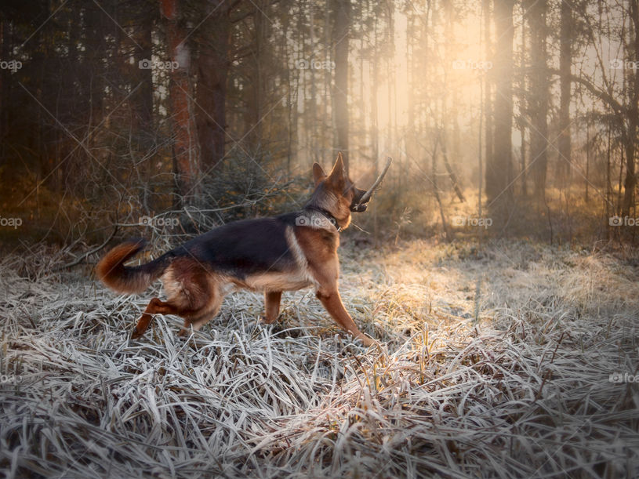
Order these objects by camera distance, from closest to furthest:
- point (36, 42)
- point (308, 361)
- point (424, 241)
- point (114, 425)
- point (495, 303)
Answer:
point (114, 425) < point (308, 361) < point (495, 303) < point (424, 241) < point (36, 42)

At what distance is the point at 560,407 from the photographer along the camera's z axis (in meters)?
2.25

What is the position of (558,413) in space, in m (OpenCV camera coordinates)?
(1.29, 0.95, 2.17)

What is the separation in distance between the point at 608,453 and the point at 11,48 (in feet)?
61.2

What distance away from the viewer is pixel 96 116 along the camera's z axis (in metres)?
8.68

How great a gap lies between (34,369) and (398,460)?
2574 millimetres

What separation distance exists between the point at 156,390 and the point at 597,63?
9737 millimetres

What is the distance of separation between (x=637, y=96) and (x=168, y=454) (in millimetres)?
9740

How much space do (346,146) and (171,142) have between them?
22.6 feet

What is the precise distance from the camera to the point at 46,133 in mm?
13515

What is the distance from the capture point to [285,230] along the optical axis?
3.93 m

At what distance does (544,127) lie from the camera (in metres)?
9.84

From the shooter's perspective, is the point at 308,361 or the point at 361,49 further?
the point at 361,49

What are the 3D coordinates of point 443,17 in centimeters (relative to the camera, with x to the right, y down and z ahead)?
(376, -678, 1201)

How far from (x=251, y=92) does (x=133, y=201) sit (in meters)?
9.63

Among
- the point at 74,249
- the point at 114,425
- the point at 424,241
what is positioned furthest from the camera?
the point at 424,241

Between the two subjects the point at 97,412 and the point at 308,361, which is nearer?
the point at 97,412

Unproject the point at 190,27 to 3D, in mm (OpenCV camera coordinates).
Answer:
(-2602, -4259, 7618)

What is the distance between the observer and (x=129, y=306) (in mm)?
4284

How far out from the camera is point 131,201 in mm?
6649

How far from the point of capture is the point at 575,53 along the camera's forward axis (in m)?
8.78

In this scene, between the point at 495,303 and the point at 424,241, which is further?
the point at 424,241

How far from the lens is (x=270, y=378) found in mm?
2992
